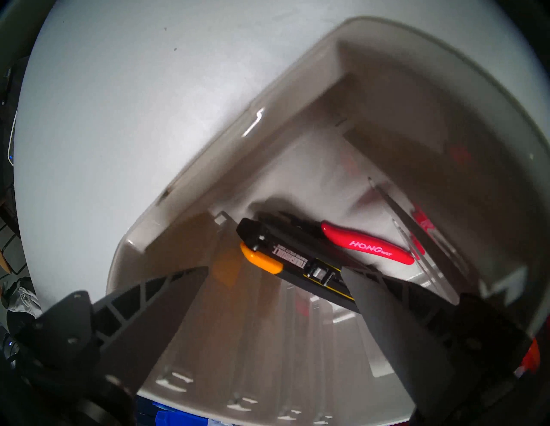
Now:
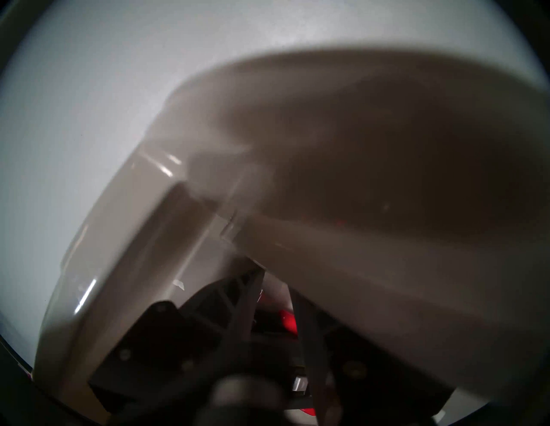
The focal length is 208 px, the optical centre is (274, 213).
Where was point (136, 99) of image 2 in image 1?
[194, 124]
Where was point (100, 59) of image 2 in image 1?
[159, 101]
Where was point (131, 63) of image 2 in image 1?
[184, 100]
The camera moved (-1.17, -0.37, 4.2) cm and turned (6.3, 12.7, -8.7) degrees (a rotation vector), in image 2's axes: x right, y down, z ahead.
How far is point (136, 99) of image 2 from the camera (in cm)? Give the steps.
Match in image 1: (194, 124)
Lens distortion: too large to triangulate
Depth by eye ≈ 8.1 cm
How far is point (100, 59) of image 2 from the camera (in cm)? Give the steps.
Match in image 1: (159, 101)
Lens distortion: too large to triangulate
Depth by eye ≈ 7.0 cm
